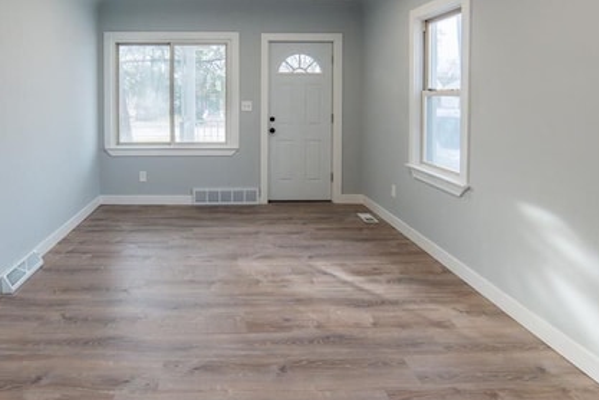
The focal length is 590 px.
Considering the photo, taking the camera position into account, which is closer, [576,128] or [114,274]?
[576,128]

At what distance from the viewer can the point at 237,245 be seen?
5.02 metres

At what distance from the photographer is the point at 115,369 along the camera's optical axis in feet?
8.62

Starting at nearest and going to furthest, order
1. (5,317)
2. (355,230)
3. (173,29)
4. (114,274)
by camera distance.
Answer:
(5,317), (114,274), (355,230), (173,29)

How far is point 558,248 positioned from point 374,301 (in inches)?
44.2

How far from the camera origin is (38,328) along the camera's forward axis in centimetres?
305

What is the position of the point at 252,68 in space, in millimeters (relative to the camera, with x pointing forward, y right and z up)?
(6861, -563, 1549)

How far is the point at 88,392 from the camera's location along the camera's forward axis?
240 centimetres

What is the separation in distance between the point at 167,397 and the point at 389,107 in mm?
4141

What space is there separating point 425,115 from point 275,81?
8.12 feet

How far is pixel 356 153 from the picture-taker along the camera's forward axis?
7.13 metres

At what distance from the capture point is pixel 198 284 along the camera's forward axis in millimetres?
3904

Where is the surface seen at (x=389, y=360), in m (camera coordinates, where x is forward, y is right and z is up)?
(2.82, 0.42, -0.75)

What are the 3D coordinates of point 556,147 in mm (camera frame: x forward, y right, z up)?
(2971, 1249, 258)

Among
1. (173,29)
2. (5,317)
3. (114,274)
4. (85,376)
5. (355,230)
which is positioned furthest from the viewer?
(173,29)

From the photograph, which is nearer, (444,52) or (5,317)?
(5,317)

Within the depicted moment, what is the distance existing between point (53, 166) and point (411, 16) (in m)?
3.31

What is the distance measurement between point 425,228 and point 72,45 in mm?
3658

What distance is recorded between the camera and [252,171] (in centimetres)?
706

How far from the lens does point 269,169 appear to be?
712cm

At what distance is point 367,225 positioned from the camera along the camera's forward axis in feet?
19.4

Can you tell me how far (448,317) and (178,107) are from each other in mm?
4558

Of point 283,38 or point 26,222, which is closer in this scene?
point 26,222
